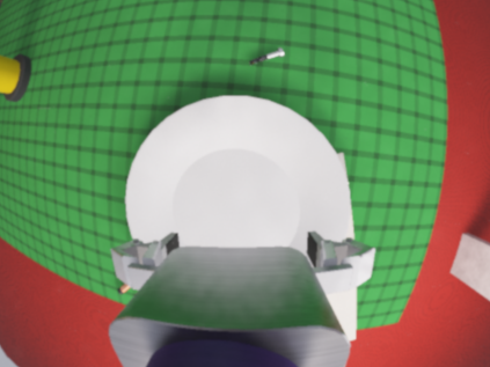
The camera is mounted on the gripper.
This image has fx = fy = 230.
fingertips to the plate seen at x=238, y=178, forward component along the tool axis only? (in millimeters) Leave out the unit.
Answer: 86
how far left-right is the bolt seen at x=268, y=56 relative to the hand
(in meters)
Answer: 0.024 to the right
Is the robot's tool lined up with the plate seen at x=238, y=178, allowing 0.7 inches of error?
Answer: no
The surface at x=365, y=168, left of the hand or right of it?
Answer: right
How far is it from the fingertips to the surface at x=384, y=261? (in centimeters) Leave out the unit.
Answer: 21.9
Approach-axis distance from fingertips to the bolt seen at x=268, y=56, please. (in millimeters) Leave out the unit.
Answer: 78
